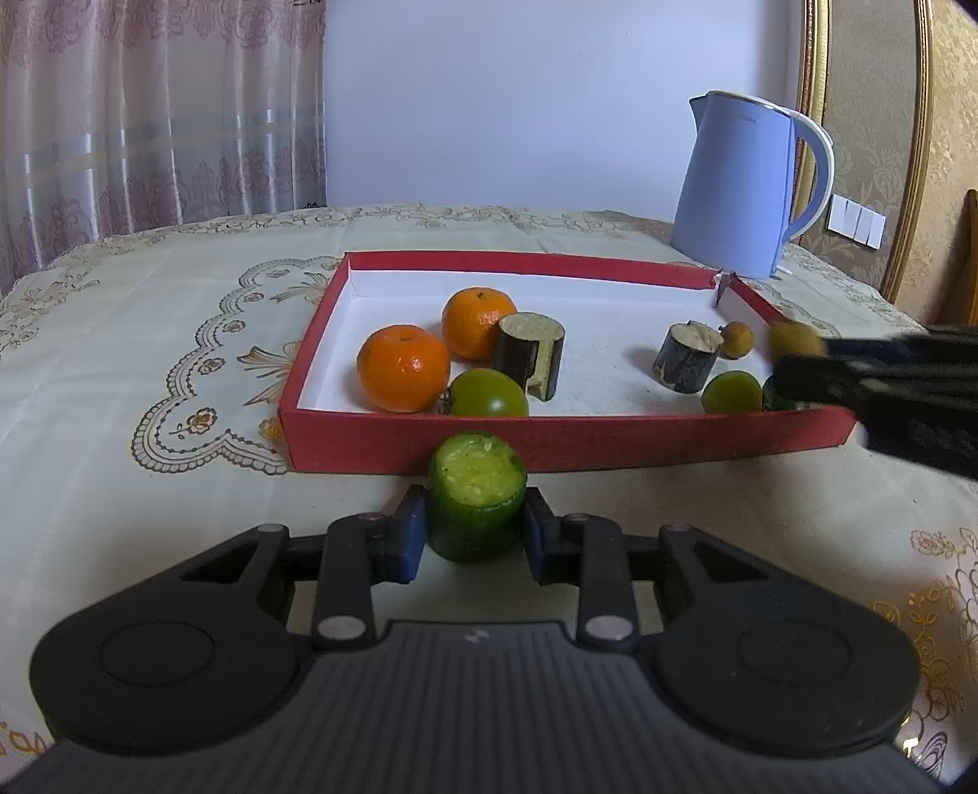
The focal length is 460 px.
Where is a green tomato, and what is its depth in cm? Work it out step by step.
Position in the image: (489, 394)
Edges: (447, 393), (524, 393)
Apparent size = 524 - 447 = 77 px
Real size ≈ 3.2 cm
Depth = focal length × real size / apparent size = 460 × 3.2 / 77 = 19.1 cm
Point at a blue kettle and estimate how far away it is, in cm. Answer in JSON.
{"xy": [743, 193], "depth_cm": 44.1}
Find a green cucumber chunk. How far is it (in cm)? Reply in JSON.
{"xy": [477, 493], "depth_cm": 13.5}
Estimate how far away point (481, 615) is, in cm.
13.3
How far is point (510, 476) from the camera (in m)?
0.14
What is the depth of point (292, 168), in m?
1.10
